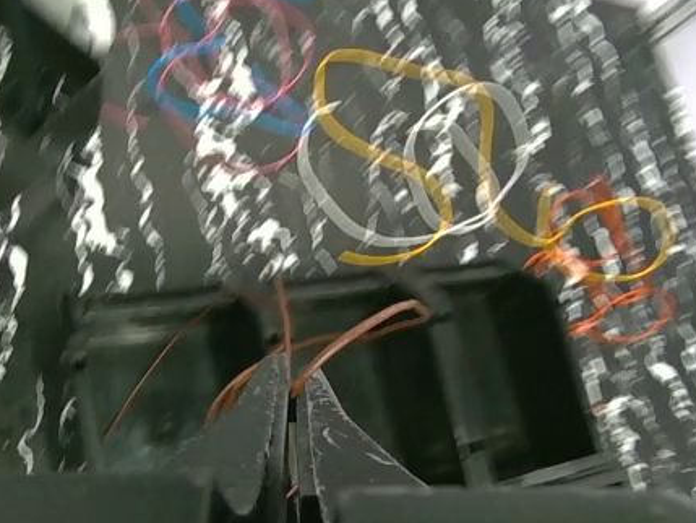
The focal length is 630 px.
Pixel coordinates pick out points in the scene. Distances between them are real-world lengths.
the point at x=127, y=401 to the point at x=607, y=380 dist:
43.7 cm
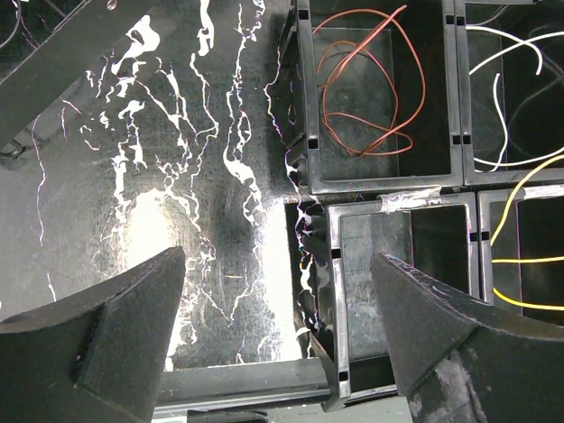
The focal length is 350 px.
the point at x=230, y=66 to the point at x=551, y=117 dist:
28.9 cm
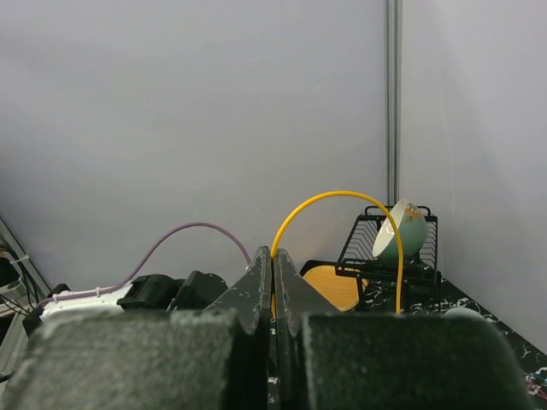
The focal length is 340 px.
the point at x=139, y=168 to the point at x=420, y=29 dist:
74.8 cm
